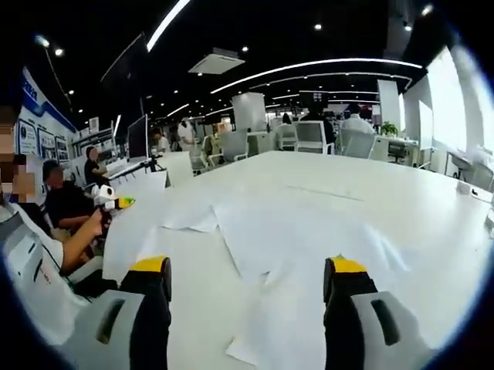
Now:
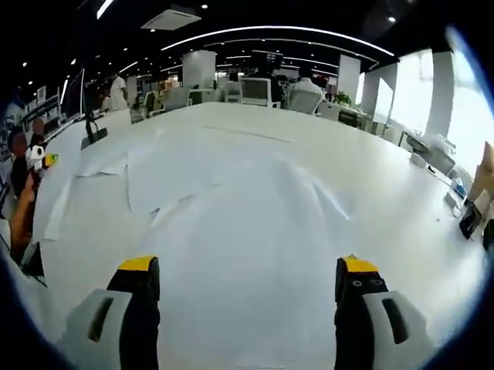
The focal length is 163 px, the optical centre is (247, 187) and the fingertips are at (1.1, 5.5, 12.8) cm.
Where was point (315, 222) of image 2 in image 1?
[386, 277]
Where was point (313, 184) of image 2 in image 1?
[381, 241]
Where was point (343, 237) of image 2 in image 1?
[405, 287]
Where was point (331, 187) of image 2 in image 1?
[395, 242]
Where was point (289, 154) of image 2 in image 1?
[356, 211]
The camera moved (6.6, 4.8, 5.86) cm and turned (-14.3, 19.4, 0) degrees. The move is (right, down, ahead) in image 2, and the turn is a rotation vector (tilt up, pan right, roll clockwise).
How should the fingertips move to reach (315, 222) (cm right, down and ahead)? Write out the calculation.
Match in image 1: (386, 277)
Lens distortion: too large to triangulate
Estimated depth ≈ 18.5 cm
Right of the camera ≈ 8.4 cm
Down from the camera ≈ 4.3 cm
From the fingertips = (right, down, depth) - fingertips = (8.4, 4.3, 18.5) - (1.1, 5.5, 12.8) = (7.3, -1.2, 5.7) cm
Between the fingers? no
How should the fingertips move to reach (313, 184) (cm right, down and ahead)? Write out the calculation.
Match in image 1: (381, 241)
Lens distortion: too large to triangulate
Estimated depth ≈ 25.2 cm
Right of the camera ≈ 10.9 cm
Down from the camera ≈ -0.4 cm
From the fingertips = (right, down, depth) - fingertips = (10.9, -0.4, 25.2) - (1.1, 5.5, 12.8) = (9.8, -5.9, 12.4) cm
Between the fingers? no
